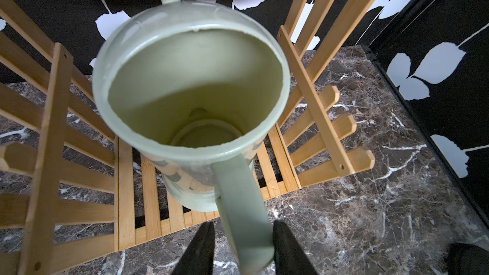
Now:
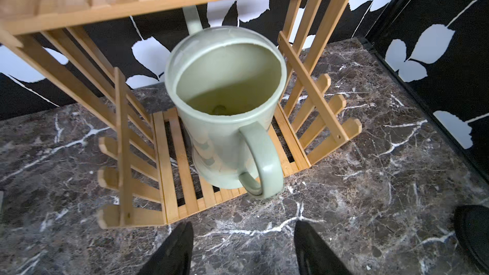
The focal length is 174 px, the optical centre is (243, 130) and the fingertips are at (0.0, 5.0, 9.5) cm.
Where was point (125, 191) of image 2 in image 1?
[36, 229]
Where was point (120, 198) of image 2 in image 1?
[24, 240]
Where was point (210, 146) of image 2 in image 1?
[171, 164]
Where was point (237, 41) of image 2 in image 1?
[222, 26]
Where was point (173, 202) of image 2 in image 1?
[130, 222]
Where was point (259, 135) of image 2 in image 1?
[238, 179]
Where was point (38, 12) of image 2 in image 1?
out of view
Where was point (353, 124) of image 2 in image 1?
[364, 156]
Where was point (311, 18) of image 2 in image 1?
[322, 17]
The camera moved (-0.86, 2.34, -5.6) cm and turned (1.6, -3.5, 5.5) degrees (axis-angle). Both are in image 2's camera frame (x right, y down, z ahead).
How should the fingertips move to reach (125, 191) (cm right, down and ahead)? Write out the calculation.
Same point in image 1: (36, 229)
Lens distortion: small
Without the rotation = (36, 229) rotated by (-1.6, 3.5, -5.5) degrees = (67, 247)
Disparity in x = 67 - 125 = -58 px
Pixels from centre = 67 - 243 = -176 px
Depth = (focal length * move right - pixels from centre * move ahead) / disparity = (174 * (-0.86) - (-176) * (-5.6)) / (-58) = (-149.64 - 985.6) / (-58) = -1135.24 / (-58) = 19.6 cm
Right of the camera ~ -13.3 cm
Down from the camera ~ 6.5 cm
From the fingertips = (right, down, depth) - fingertips = (-13.3, 6.5, 19.6) - (0.0, 5.0, 9.5) = (-13.3, 1.5, 10.1) cm
Between the fingers? no
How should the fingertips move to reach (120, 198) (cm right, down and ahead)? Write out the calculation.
Same point in image 1: (24, 240)
Lens distortion: small
Without the rotation = (24, 240) rotated by (-1.6, 3.5, -5.5) degrees = (57, 258)
Disparity in x = 57 - 120 = -63 px
Pixels from centre = 57 - 243 = -186 px
Depth = (focal length * move right - pixels from centre * move ahead) / disparity = (174 * (-0.86) - (-186) * (-5.6)) / (-63) = (-149.64 - 1041.6) / (-63) = -1191.24 / (-63) = 18.9 cm
Right of the camera ~ -13.4 cm
Down from the camera ~ 6.9 cm
From the fingertips = (right, down, depth) - fingertips = (-13.4, 6.9, 18.9) - (0.0, 5.0, 9.5) = (-13.4, 1.9, 9.4) cm
Between the fingers? no
